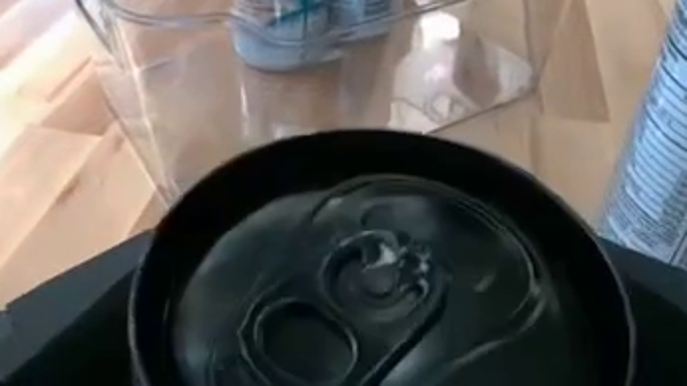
### Is the point at (317, 283) more than 1.9 in from where the picture was taken? Reply YES or NO.
YES

### Give the depth of the point at (160, 174) relative to the camera. Round it.
Approximately 13 in

### Say the depth of the point at (10, 297). Round it.
Approximately 10 in

### Does the camera see the point at (148, 379) from a shorter distance than the point at (70, 118)? Reply YES or NO.
YES

